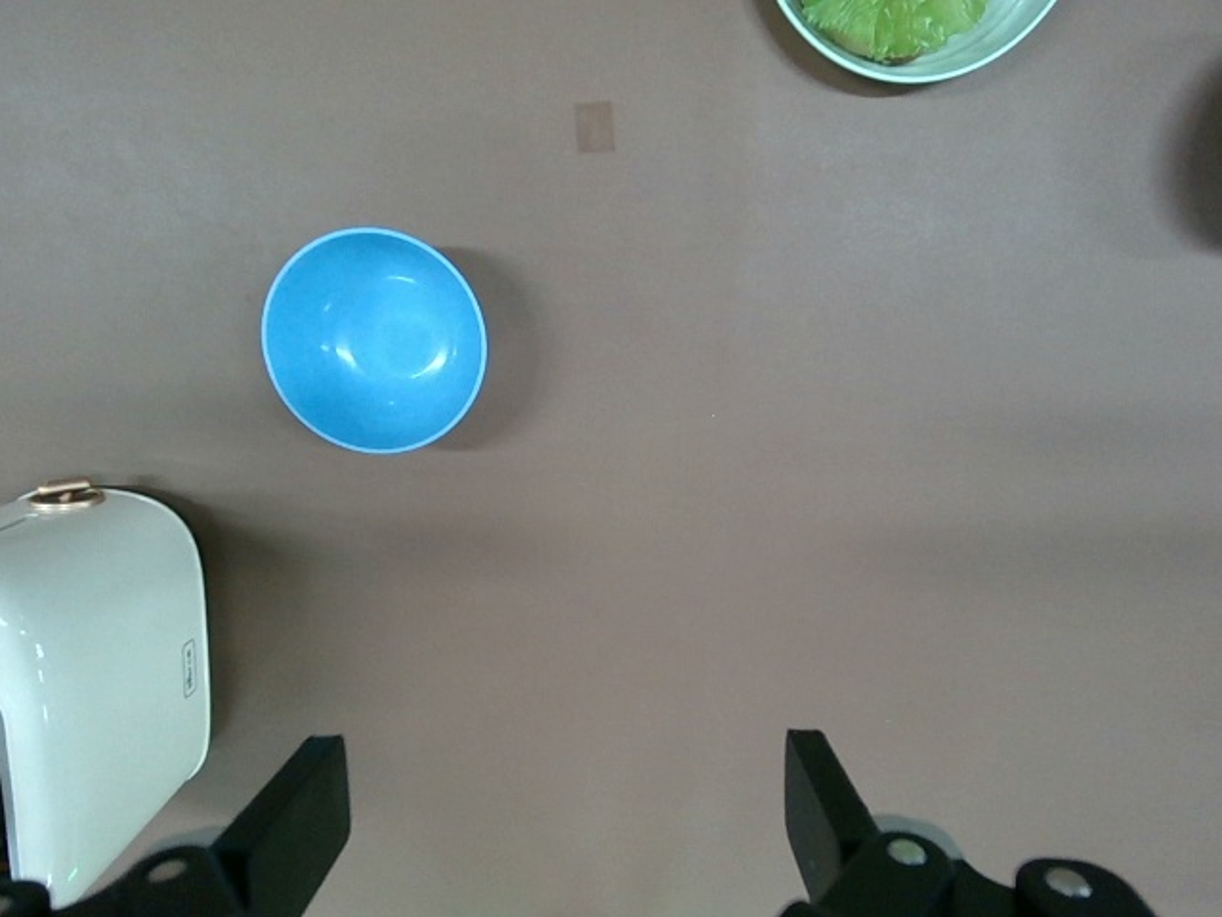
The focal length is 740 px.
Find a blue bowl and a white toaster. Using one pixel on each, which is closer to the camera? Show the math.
Blue bowl: pixel (375, 339), depth ≈ 48.7 cm
White toaster: pixel (104, 639), depth ≈ 42.2 cm
Comparison: 42.2 < 48.7
Closer: white toaster
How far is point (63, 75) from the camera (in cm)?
45.6
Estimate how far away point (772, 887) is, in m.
0.61
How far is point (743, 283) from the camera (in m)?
0.49
